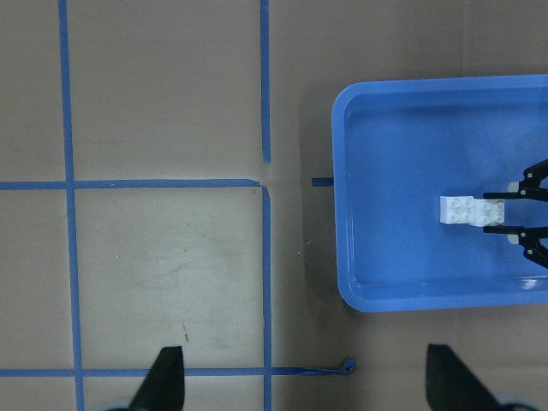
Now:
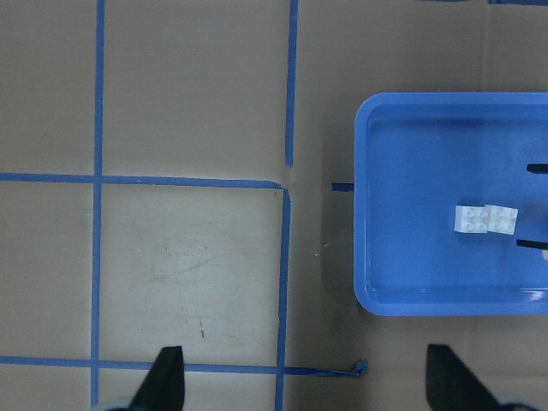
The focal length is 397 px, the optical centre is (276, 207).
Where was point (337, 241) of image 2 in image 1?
[320, 238]
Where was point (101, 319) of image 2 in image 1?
[82, 328]
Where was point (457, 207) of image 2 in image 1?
[442, 198]
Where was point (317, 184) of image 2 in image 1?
[296, 180]
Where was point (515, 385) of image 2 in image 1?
[508, 376]
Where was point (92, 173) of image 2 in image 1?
[63, 179]
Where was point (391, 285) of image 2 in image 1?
[377, 280]
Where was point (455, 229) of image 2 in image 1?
[441, 220]
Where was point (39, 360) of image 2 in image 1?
[22, 371]
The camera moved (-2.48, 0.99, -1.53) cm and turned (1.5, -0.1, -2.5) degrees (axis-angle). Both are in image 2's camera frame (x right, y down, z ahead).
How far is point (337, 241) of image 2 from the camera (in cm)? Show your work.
Same point in image 1: (320, 238)
Lens distortion: small
Without the rotation = (320, 238) rotated by (-1.5, 0.1, 2.5) degrees = (319, 250)
Disparity in x = 319 − 337 = -18 px
Pixels from centre = 319 − 276 = 43 px
Depth = (focal length × move right − pixels from centre × move ahead) ÷ disparity = (397 × (-2.48) − 43 × (-1.53)) ÷ (-18) = (-984.56 − (-65.79)) ÷ (-18) = -918.77 ÷ (-18) = 51.0 cm
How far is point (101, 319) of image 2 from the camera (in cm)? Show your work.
Same point in image 1: (82, 328)
Lens distortion: small
Without the rotation = (82, 328) rotated by (-1.5, 0.1, 2.5) degrees = (76, 331)
Disparity in x = 76 − 101 = -25 px
Pixels from centre = 76 − 276 = -200 px
Depth = (focal length × move right − pixels from centre × move ahead) ÷ disparity = (397 × (-2.48) − (-200) × (-1.53)) ÷ (-25) = (-984.56 − 306) ÷ (-25) = -1290.56 ÷ (-25) = 51.6 cm
